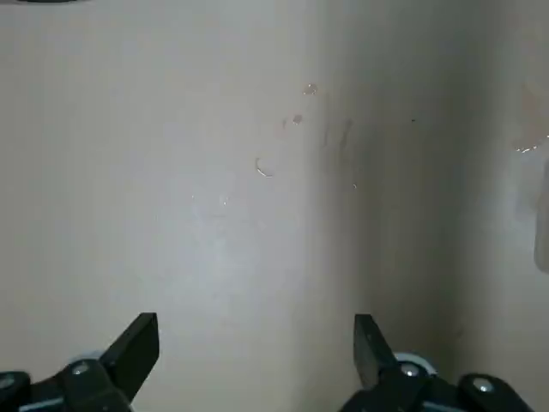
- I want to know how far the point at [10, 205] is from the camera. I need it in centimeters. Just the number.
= 58.7
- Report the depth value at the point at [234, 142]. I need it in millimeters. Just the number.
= 563
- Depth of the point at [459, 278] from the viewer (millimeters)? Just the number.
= 591
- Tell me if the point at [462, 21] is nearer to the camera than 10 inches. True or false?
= False.
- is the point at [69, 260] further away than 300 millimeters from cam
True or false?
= True.
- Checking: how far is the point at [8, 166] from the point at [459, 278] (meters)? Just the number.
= 0.820
